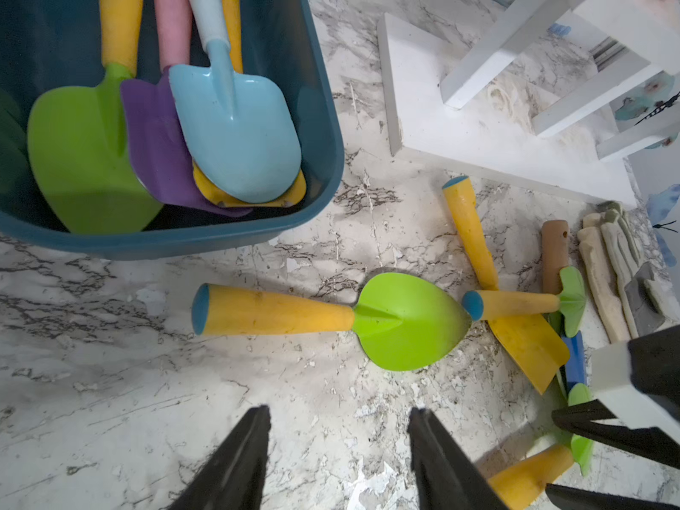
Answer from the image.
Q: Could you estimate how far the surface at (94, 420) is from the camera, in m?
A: The depth of the surface at (94, 420) is 0.142 metres.
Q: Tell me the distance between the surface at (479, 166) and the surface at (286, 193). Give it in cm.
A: The distance of the surface at (479, 166) from the surface at (286, 193) is about 22.5 centimetres.
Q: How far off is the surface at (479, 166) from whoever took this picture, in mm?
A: The surface at (479, 166) is at a depth of 310 millimetres.
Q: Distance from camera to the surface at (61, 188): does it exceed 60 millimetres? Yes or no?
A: yes
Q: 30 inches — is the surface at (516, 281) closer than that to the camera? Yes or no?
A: yes
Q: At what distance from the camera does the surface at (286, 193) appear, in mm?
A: The distance between the lens and the surface at (286, 193) is 193 millimetres.
